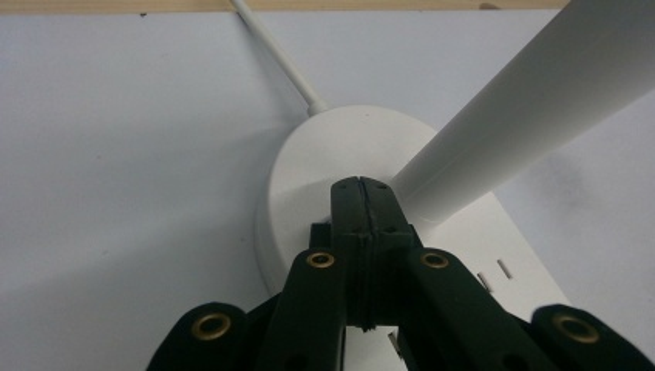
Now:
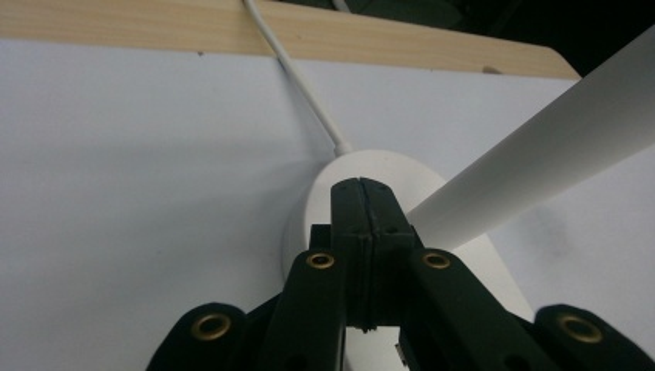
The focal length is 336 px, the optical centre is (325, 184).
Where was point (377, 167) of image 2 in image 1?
[357, 125]
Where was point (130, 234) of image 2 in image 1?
[68, 233]
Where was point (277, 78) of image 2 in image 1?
[238, 35]
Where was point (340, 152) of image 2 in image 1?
[314, 111]
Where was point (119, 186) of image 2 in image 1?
[51, 178]
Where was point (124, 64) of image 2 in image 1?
[47, 33]
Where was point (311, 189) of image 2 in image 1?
[276, 159]
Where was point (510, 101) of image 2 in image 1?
[512, 38]
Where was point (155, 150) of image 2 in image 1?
[93, 132]
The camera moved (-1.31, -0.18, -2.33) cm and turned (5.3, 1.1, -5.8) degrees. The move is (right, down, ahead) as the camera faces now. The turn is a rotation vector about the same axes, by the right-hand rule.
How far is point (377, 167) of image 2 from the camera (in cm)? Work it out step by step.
Match in image 1: (357, 125)
Lens distortion: small
With the camera's turn undone = (357, 125) rotated by (-5.3, -1.1, 5.8) degrees = (354, 160)
Disparity in x = 354 - 377 = -23 px
Pixels from centre = 354 - 325 = 29 px
Depth = (focal length * move right - pixels from centre * move ahead) / disparity = (336 * (-1.31) - 29 * (-2.33)) / (-23) = (-440.16 - (-67.57)) / (-23) = -372.59 / (-23) = 16.2 cm
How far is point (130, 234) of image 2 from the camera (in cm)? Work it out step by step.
Match in image 1: (68, 233)
Lens distortion: small
With the camera's turn undone = (68, 233) rotated by (-5.3, -1.1, 5.8) degrees = (48, 239)
Disparity in x = 48 - 130 = -82 px
Pixels from centre = 48 - 325 = -277 px
Depth = (focal length * move right - pixels from centre * move ahead) / disparity = (336 * (-1.31) - (-277) * (-2.33)) / (-82) = (-440.16 - 645.41) / (-82) = -1085.57 / (-82) = 13.2 cm
